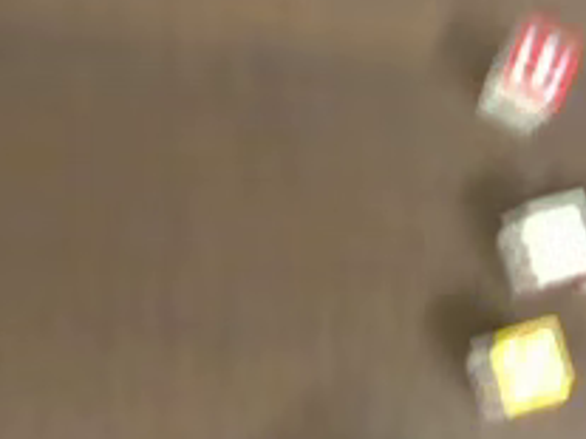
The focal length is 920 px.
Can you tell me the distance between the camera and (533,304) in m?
0.444

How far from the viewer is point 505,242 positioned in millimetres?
438

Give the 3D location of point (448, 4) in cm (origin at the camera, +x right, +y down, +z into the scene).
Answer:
(7.9, -10.9, 47.9)

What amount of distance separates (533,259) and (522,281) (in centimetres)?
2.0

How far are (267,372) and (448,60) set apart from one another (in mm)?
183

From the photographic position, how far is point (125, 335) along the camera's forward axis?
1.330ft

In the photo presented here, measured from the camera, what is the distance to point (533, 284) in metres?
0.422

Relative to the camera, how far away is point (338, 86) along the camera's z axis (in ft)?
1.496

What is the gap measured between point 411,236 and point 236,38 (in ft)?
0.422

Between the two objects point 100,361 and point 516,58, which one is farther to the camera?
point 516,58

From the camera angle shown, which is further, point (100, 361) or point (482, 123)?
point (482, 123)

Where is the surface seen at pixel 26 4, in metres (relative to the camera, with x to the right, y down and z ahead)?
(-0.128, -0.103, 0.439)

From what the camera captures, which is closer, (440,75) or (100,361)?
(100,361)

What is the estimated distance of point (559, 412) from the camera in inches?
17.02

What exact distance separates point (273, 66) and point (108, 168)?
9.5 cm

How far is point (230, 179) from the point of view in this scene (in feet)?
1.422

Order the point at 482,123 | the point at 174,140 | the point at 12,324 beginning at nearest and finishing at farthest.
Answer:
the point at 12,324, the point at 174,140, the point at 482,123

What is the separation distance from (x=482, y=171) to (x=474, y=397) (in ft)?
0.363

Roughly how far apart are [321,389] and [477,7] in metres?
0.213

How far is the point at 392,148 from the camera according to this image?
0.452 metres

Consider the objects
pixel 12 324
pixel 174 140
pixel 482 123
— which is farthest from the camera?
pixel 482 123

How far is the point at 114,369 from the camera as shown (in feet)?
1.314

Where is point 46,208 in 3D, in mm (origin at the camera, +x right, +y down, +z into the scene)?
(-112, -5, 414)
